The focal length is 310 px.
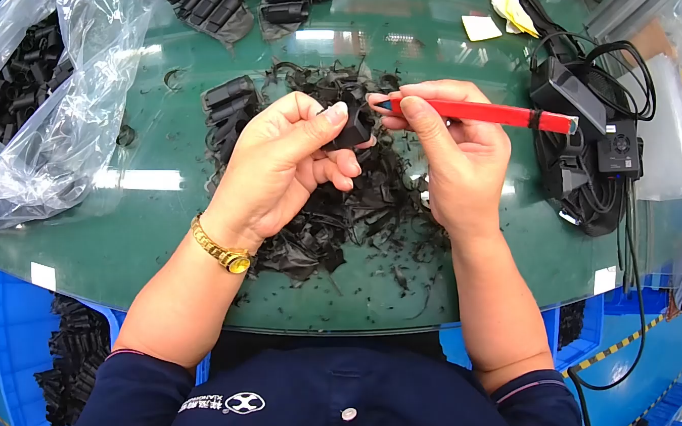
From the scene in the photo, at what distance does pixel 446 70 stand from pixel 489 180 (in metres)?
0.62

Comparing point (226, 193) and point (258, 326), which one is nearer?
point (226, 193)

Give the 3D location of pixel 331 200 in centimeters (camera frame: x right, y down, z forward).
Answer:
(-0.9, -1.2, 31.8)

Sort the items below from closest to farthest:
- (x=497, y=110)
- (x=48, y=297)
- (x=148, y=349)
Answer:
1. (x=497, y=110)
2. (x=148, y=349)
3. (x=48, y=297)

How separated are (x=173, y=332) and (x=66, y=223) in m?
0.24

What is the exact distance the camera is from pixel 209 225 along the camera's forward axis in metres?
0.22

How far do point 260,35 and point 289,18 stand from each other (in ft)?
0.14

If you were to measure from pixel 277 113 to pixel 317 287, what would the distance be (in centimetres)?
18.8

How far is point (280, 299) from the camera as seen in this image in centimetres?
32.4

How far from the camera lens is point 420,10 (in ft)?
2.25

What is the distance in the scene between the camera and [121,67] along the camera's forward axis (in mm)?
286

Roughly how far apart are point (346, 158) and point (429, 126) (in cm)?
6.3

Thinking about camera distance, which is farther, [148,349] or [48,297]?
[48,297]

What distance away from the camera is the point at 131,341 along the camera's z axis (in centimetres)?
24.1

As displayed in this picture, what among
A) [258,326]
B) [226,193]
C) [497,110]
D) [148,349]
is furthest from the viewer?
[258,326]

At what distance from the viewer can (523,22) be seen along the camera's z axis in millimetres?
350

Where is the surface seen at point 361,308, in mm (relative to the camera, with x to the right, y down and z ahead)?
(24, 105, 329)

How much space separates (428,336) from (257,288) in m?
0.35

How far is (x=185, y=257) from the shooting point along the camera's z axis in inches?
9.05

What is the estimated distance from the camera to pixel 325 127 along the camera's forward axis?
0.21 metres

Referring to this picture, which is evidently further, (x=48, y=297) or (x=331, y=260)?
(x=48, y=297)

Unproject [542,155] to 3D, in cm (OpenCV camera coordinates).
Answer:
(27.2, -6.6, 34.6)

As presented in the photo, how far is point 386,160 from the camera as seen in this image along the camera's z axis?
0.33 meters
